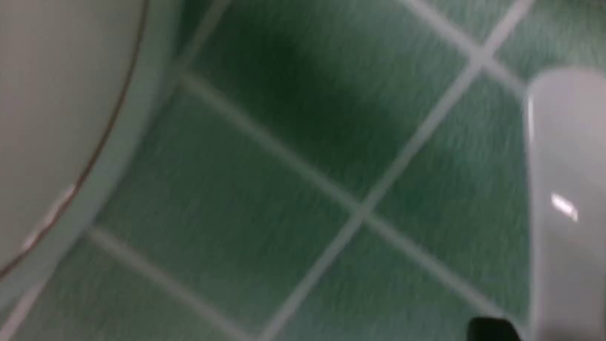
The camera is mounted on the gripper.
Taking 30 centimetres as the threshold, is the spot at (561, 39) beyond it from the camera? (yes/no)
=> no
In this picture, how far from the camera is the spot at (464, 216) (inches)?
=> approximately 5.5 inches
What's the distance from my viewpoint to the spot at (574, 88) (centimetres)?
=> approximately 12.4 centimetres
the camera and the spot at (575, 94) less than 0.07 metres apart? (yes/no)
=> no
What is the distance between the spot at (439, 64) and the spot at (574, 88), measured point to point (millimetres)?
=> approximately 27 millimetres
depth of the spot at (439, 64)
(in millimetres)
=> approximately 135 millimetres
